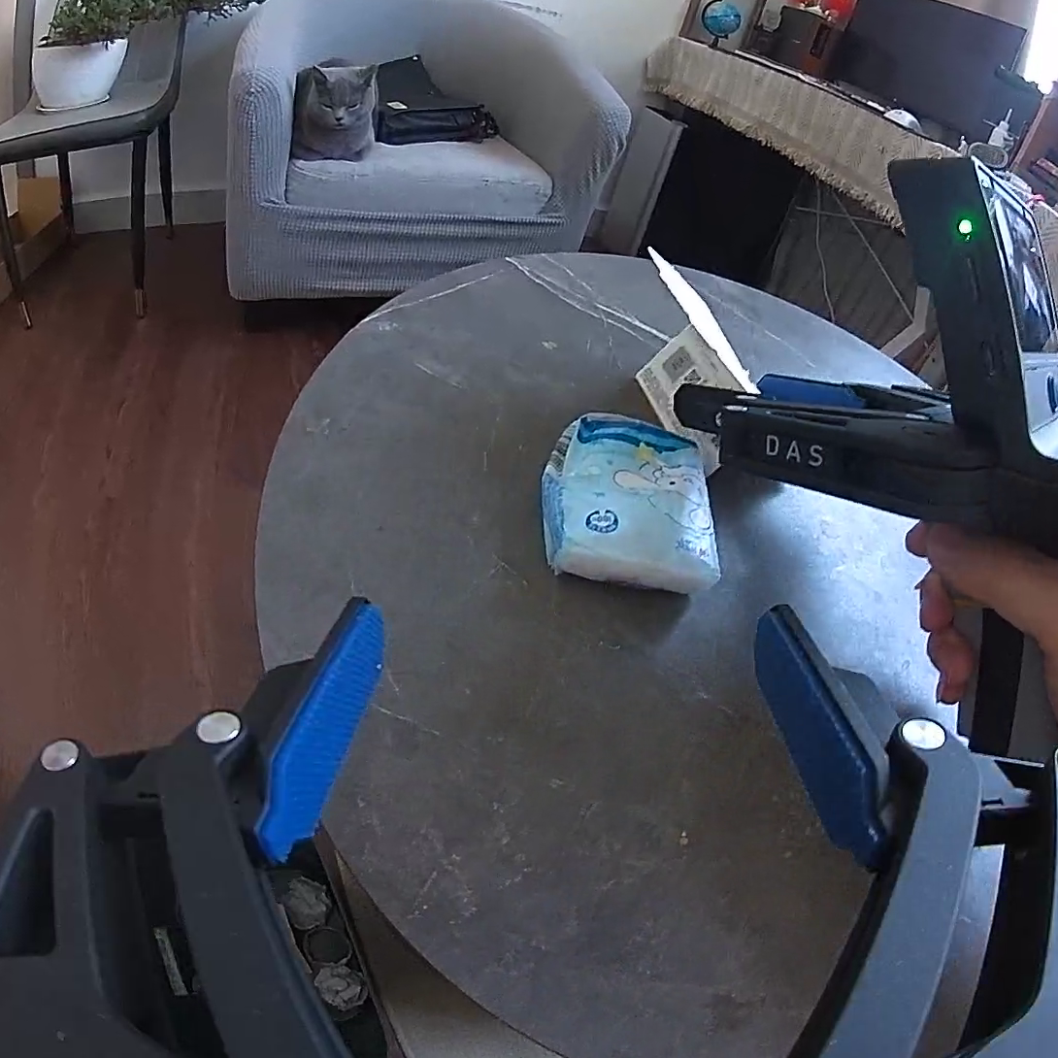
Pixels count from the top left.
(1) Sweeping a vertical line from the image's left edge toward its right, would it reach the soft pale-blue tissue pack before the grey cat?
Solution: no
(2) Suppose the soft pale-blue tissue pack is rotated so it points at the grey cat. Does it then point right or left in the camera's view?
Solution: left
(3) If the photo is trimmed a little at a time from the bottom, which of the grey cat or the soft pale-blue tissue pack gets cut off first?
Solution: the soft pale-blue tissue pack
(4) If a radar at the camera scanned the scene, which of the soft pale-blue tissue pack or the grey cat would give the longer echo delay?
Solution: the grey cat
(5) If the camera moved only as far as the grey cat is away, would it still fall short of the soft pale-blue tissue pack?
Solution: no
